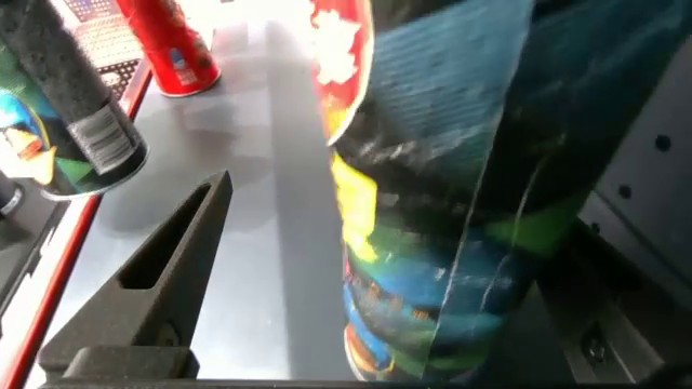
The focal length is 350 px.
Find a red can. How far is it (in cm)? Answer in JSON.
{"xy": [173, 43], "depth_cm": 32.8}
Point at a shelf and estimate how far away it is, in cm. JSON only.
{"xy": [260, 216], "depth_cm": 25.5}
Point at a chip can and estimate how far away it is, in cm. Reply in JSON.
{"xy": [443, 249], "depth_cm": 7.3}
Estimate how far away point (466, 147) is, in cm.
5.7
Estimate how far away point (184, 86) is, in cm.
36.1
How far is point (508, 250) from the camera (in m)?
0.073
